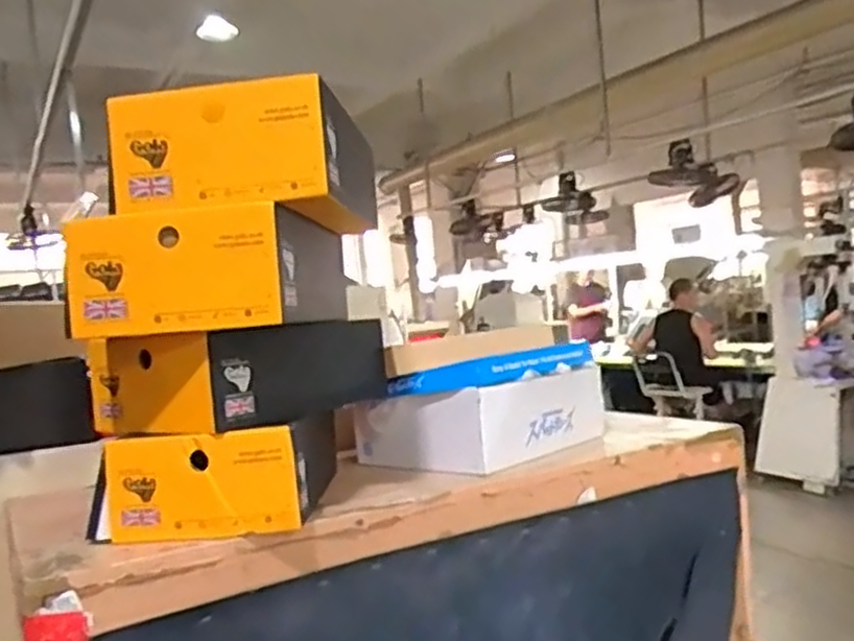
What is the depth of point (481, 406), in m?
1.067
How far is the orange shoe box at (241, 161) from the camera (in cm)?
90.7
